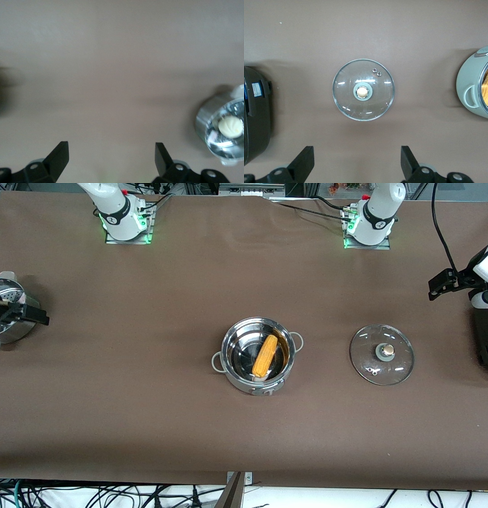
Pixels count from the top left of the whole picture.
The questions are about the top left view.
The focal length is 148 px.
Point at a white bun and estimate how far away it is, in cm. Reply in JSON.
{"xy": [230, 127], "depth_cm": 53.7}
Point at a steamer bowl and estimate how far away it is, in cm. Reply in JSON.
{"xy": [223, 133], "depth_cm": 56.2}
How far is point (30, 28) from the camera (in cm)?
47.5
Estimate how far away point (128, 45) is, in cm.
49.2
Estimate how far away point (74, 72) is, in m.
0.518
